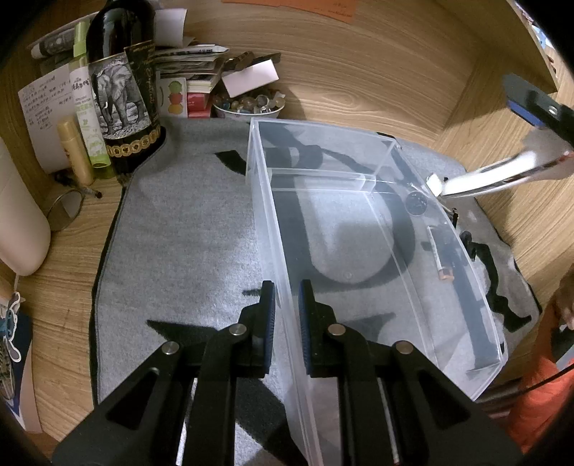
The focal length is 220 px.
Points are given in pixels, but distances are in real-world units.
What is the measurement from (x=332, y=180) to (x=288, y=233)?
0.092 m

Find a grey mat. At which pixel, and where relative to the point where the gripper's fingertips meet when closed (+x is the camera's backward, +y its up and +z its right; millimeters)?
[179, 251], offset (-42, 18, -92)

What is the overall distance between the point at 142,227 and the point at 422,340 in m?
0.287

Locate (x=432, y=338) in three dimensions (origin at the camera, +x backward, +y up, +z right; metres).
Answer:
(-0.165, -0.105, 0.143)

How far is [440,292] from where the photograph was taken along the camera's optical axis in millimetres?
162

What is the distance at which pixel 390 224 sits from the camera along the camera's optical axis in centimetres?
23.4

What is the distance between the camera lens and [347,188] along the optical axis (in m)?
0.259

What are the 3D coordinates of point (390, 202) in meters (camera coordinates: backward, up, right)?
(-0.234, 0.034, 0.118)

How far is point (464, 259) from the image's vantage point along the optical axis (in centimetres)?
13.7

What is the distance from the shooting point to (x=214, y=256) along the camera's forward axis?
0.580ft

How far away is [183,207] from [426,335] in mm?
270

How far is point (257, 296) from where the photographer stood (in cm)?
16.6

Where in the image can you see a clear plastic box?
(362, 229)

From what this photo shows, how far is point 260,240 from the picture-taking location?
0.173m

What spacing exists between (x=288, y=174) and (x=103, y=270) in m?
0.213

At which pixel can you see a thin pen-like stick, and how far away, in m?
(438,255), 0.167 m

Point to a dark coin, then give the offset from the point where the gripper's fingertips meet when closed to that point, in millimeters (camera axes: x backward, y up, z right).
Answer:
(416, 203), offset (-62, 63, 130)

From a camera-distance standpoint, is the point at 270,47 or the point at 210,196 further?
the point at 270,47

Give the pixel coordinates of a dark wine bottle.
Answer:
[122,86]

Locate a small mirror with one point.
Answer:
(66, 215)

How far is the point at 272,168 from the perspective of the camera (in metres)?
0.226

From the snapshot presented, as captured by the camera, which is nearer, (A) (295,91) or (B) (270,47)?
(B) (270,47)
